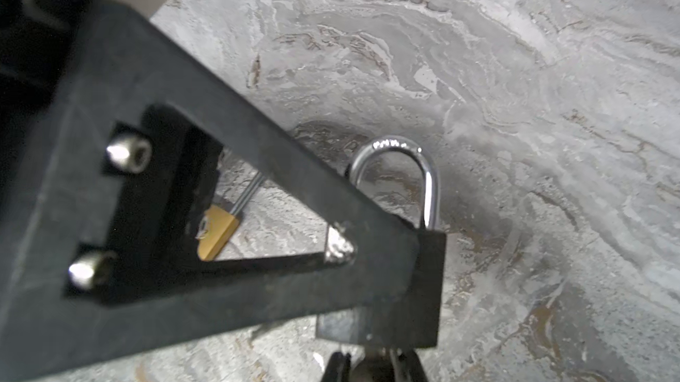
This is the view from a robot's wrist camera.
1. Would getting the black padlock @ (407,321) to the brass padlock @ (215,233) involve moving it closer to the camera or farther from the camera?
Farther.
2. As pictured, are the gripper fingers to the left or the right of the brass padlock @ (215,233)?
Right.
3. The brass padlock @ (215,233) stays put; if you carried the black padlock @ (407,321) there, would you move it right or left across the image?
Left.
